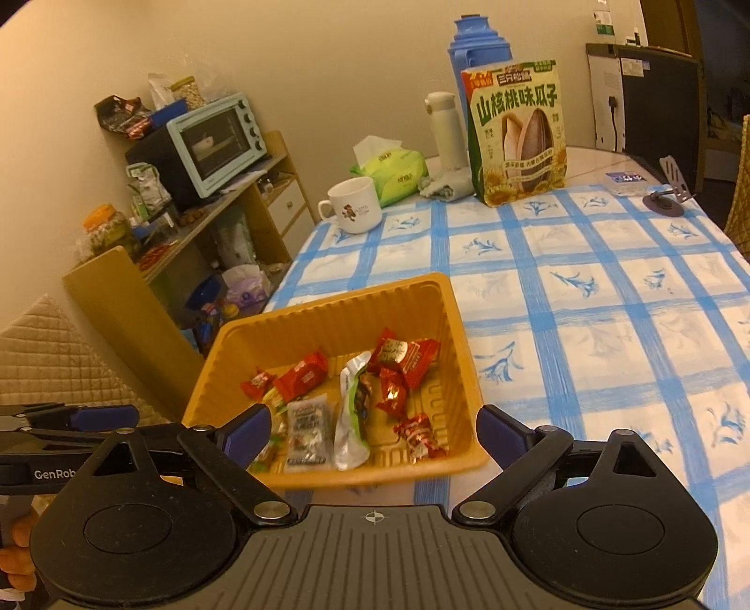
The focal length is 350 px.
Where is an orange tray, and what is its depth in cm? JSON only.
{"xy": [345, 327], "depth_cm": 38.8}
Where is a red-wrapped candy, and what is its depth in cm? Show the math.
Location: (253, 388)
Edges: (248, 397), (264, 370)
Apparent span = √((264 − 248)² + (397 − 370)²) = 31 px
Actual span ≈ 3.6 cm
Distance = focal length × actual span ÷ apparent span = 350 × 3.6 ÷ 31 = 40.6 cm
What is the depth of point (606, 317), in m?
0.331
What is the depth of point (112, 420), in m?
0.195
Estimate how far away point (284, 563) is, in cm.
4.3
